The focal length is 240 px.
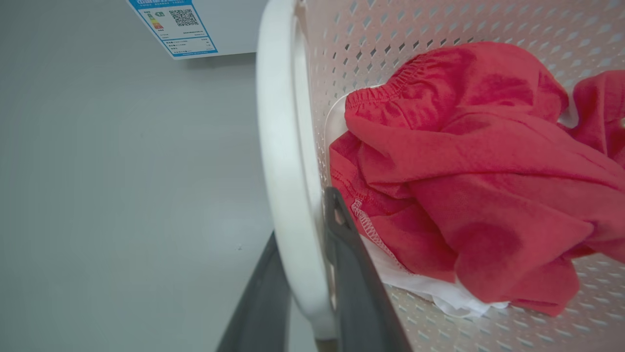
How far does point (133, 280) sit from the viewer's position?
0.332 metres

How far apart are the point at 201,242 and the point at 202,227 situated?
0.073ft

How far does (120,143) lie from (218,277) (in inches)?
10.19

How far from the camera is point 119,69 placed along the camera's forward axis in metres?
0.375

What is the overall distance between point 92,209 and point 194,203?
15.0cm

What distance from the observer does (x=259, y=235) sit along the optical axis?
1.192 ft

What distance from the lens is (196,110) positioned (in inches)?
15.00

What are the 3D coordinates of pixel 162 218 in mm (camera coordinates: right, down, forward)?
(-227, 47, 351)

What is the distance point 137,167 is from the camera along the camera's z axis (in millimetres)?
358

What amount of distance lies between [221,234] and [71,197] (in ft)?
0.763

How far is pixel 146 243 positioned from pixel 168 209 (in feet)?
0.185

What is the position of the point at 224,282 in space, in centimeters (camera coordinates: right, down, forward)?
(-13.1, 14.0, 34.6)

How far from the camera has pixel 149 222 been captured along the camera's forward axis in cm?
34.8

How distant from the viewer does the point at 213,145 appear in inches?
14.82

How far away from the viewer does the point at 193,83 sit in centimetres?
38.7

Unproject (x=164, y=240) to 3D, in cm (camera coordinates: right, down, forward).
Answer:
(-22.0, 7.9, 34.6)

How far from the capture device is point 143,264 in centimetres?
33.7

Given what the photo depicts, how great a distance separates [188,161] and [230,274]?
18.5cm
